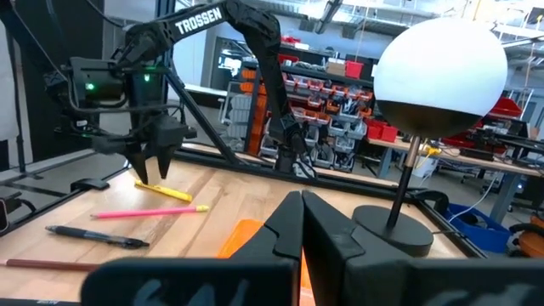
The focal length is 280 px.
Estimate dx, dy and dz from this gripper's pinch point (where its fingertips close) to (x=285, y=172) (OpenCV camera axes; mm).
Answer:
(22, 32, 641)

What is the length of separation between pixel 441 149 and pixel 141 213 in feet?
8.660

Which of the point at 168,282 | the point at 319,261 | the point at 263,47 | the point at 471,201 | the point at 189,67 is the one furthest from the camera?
the point at 189,67

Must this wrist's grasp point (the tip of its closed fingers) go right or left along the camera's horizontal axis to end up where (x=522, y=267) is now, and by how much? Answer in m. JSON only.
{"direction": "right", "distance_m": 0.021}

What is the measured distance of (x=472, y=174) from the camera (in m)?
4.073

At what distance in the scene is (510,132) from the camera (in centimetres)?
340.1

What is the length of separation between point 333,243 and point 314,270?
0.077ft

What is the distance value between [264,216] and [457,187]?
12.943 feet

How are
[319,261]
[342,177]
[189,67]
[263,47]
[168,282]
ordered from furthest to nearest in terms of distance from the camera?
[189,67] > [342,177] > [263,47] > [319,261] > [168,282]

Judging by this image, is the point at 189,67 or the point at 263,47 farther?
the point at 189,67

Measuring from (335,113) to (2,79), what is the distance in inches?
97.72

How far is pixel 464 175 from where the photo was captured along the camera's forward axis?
412.5cm

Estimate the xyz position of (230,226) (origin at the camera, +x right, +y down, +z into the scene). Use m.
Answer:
(-0.074, 0.126, 0.479)

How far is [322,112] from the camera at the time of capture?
7.529 feet

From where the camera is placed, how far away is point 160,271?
3.5 cm

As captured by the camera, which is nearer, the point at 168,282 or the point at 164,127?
the point at 168,282

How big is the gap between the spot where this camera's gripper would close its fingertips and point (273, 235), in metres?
0.042

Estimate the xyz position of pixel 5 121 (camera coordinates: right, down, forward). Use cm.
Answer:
(-198.9, -23.9, 203.3)

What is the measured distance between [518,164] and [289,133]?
293.8 cm

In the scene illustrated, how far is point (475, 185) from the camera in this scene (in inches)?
151.81

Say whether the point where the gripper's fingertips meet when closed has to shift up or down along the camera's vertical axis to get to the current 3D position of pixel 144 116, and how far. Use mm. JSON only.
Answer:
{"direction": "up", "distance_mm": 82}

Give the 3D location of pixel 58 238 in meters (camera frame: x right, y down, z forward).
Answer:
(-0.289, 0.113, 0.368)

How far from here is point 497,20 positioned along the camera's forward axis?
4.068 m

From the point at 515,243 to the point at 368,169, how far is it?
141.1 centimetres

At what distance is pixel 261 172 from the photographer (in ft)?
2.432

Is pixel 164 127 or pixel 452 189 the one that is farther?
pixel 452 189

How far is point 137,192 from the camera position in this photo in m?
0.532
